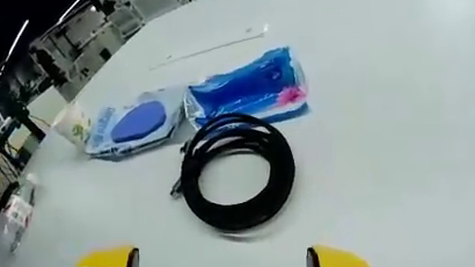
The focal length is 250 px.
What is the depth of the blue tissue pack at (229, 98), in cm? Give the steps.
Actual size ≈ 14.1 cm
Edge pixels: (185, 112), (304, 76)
Apparent size = √((304 - 185)² + (112 - 76)²) = 124 px
Distance = focal length · actual size / apparent size = 250 · 14.1 / 124 = 28.4 cm
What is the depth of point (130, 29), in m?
3.556
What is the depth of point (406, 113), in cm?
16.8
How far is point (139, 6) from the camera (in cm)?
261.6
